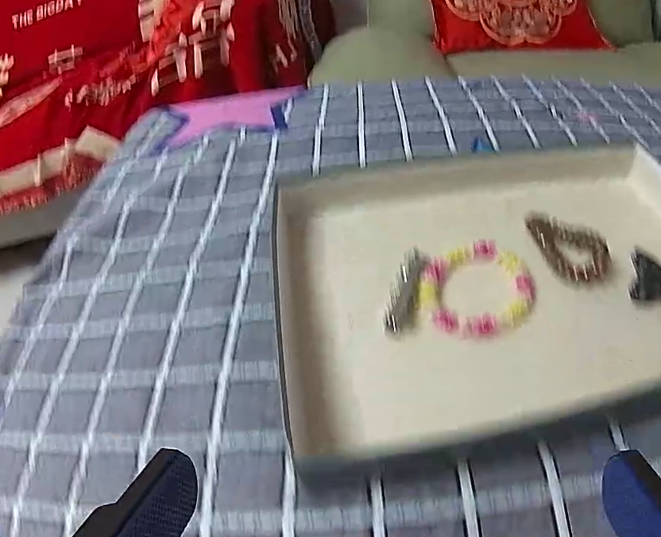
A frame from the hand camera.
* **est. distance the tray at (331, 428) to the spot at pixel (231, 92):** 0.823 m.
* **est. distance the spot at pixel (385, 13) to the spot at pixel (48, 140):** 0.846 m.
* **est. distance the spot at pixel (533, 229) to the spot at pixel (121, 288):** 0.275 m.
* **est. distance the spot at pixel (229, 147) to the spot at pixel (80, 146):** 0.692 m.
